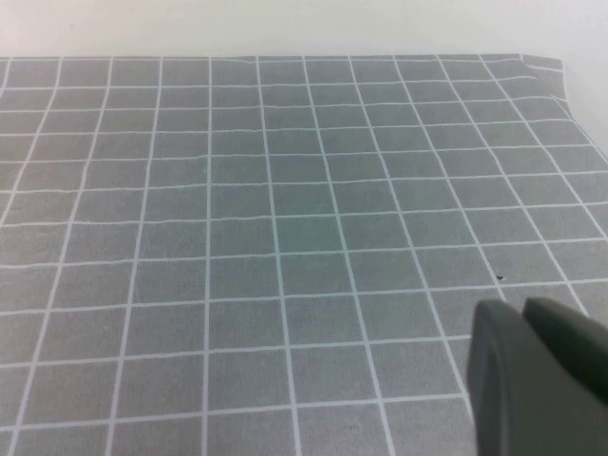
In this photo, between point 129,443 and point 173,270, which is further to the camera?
point 173,270

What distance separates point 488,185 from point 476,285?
9.8 centimetres

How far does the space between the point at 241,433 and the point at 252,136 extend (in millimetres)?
242

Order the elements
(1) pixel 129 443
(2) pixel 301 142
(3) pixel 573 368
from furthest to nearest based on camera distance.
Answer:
(2) pixel 301 142 → (1) pixel 129 443 → (3) pixel 573 368

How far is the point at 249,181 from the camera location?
401mm

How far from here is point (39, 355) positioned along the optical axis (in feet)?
0.972

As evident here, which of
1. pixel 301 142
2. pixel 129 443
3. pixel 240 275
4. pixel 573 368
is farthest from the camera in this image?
pixel 301 142

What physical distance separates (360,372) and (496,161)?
216 mm

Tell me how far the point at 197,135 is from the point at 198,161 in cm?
3.2

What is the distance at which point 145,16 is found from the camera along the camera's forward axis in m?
0.477

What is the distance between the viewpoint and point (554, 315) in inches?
3.99

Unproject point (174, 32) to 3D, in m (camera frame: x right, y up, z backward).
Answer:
(-0.103, 0.171, -0.489)

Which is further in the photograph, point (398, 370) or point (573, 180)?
point (573, 180)

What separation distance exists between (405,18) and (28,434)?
42.3 cm

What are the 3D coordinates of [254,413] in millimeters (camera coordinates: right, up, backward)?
(-20, -86, -275)

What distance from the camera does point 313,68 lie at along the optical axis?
50.7 cm

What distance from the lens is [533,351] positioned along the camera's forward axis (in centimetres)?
8.5

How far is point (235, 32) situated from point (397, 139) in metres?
0.172

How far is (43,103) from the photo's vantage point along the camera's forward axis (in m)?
0.465

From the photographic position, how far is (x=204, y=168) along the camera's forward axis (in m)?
0.411

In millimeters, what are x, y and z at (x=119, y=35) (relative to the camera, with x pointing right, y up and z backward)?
(-149, 168, -487)

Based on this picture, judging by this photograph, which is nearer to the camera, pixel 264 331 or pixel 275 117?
pixel 264 331

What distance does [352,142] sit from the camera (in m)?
0.438
